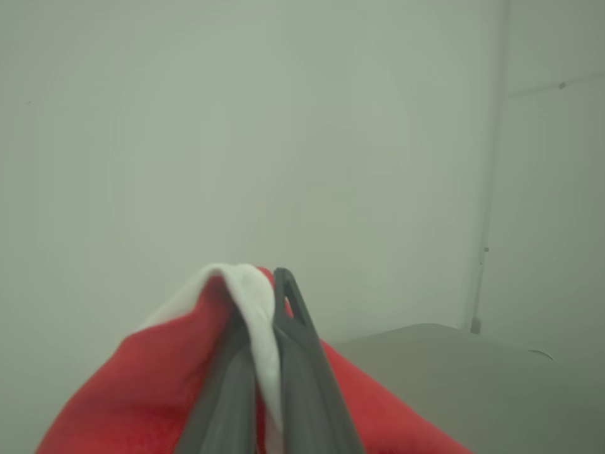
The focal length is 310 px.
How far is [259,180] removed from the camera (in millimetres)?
776

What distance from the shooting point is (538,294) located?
39.16 inches

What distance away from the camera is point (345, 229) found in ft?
2.80

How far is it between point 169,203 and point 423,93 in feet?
2.51

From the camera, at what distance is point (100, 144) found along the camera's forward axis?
1.885 feet

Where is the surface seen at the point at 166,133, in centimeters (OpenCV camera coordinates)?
(-29.0, -20.1, 64.7)

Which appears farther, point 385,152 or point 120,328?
point 385,152

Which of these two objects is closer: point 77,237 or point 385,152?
point 77,237

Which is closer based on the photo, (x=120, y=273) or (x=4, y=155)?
(x=4, y=155)

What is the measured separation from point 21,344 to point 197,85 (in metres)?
0.64

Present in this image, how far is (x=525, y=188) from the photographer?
39.71 inches

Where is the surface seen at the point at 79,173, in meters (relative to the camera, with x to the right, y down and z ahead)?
(-0.431, -0.106, 0.558)

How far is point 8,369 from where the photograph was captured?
505mm

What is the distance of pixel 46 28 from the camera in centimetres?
50.5

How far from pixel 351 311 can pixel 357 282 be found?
0.08 metres

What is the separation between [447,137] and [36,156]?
1015 millimetres

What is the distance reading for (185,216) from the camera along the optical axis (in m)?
0.69
